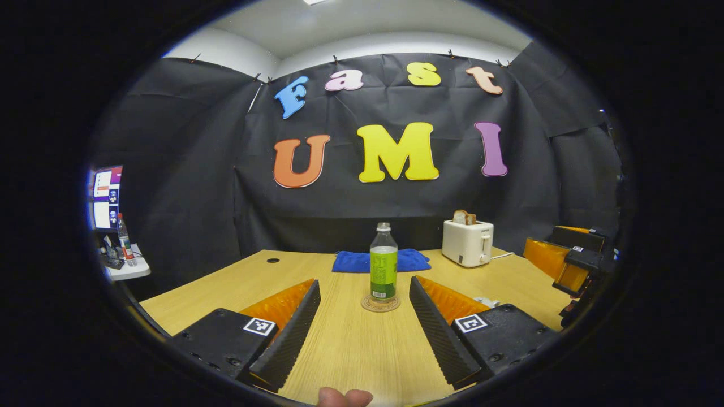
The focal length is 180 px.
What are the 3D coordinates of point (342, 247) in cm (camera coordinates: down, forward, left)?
(19.3, 76.7, 8.6)

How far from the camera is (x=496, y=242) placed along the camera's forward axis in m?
0.655

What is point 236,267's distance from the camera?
512 mm

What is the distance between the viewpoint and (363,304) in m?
0.353

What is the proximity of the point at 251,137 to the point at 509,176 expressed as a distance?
4.624 feet

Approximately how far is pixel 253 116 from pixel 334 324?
1.217 meters

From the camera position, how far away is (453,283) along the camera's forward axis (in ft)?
1.369

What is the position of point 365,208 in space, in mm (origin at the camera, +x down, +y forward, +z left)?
(-2, 757, -12)

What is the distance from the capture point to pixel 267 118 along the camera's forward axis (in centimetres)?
82.2

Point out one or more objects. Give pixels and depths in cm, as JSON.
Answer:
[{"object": "round coaster", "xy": [379, 306], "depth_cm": 33.9}, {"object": "white toaster", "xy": [467, 242], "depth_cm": 50.6}, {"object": "blue cloth", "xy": [413, 261], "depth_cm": 58.5}]

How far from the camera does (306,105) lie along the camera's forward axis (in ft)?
2.640

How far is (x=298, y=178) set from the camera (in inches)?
31.00

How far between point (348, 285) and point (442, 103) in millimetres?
1020

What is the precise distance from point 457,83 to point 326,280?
1285 millimetres

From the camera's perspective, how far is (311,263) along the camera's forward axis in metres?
0.640

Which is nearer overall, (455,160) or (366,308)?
(366,308)

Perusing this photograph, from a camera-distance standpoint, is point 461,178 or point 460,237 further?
point 461,178

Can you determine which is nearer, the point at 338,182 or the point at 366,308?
the point at 366,308
